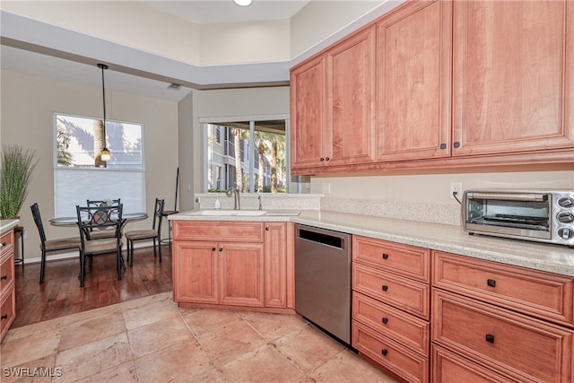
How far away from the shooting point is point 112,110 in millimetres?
4703

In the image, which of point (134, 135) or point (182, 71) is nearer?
point (182, 71)

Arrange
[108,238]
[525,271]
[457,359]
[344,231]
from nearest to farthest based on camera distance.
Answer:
[525,271] < [457,359] < [344,231] < [108,238]

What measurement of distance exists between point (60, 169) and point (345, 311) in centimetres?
495

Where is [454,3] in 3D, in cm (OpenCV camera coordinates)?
(96, -108, 150)

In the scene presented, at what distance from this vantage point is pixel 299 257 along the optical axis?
2229mm

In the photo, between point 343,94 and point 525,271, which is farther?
point 343,94

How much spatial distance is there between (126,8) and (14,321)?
9.40 feet

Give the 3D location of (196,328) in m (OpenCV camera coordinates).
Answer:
(-0.75, 1.14, 2.18)

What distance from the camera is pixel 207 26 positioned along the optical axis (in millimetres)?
2605

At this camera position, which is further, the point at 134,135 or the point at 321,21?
the point at 134,135

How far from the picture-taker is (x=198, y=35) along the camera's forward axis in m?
2.62

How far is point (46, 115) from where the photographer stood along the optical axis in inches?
164

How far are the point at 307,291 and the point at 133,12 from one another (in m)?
2.82

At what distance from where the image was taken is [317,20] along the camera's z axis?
2.23 m

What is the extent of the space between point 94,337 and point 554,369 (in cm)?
277

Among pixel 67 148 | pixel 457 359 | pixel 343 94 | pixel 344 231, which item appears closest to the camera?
pixel 457 359

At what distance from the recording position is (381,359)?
1.63 m

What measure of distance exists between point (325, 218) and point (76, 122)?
4669 mm

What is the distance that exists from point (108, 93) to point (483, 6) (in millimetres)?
5372

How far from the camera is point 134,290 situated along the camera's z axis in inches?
118

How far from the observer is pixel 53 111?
421cm

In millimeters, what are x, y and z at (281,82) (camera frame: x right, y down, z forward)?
(-67, -1263, 3035)
